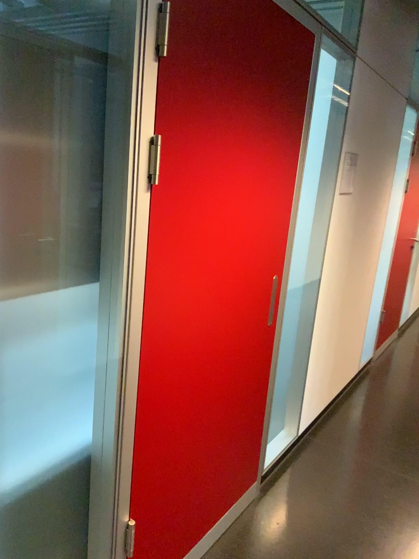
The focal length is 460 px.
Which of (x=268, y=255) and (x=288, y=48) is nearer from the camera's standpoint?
(x=288, y=48)

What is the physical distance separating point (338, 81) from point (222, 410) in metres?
1.69

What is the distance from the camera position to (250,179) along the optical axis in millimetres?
1645

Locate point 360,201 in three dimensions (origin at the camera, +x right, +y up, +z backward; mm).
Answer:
(935, 447, -2867)

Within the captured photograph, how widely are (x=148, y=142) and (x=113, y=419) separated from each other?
75 cm

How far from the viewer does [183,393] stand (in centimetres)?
156

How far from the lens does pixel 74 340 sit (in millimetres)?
1221

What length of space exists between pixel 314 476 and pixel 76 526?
1507 mm

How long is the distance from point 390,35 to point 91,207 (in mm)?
2420

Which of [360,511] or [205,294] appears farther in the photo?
[360,511]

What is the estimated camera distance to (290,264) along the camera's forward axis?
7.31 feet

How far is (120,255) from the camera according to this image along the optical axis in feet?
3.90

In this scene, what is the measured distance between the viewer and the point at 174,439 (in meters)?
1.57

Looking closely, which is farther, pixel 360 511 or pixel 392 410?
pixel 392 410

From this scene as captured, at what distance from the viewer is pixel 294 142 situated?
1888 millimetres

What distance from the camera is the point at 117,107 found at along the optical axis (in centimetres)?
112

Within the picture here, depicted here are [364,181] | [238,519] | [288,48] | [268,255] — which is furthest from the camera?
[364,181]

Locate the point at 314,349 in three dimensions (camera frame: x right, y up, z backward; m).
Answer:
(0.60, -0.44, -2.66)

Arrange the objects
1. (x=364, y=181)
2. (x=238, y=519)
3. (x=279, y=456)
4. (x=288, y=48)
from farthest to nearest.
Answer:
(x=364, y=181), (x=279, y=456), (x=238, y=519), (x=288, y=48)

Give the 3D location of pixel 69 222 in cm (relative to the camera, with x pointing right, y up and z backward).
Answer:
(-34, 12, -113)

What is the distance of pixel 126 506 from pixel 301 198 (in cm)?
156

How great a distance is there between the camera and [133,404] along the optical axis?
4.31ft

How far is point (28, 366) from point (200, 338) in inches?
24.5
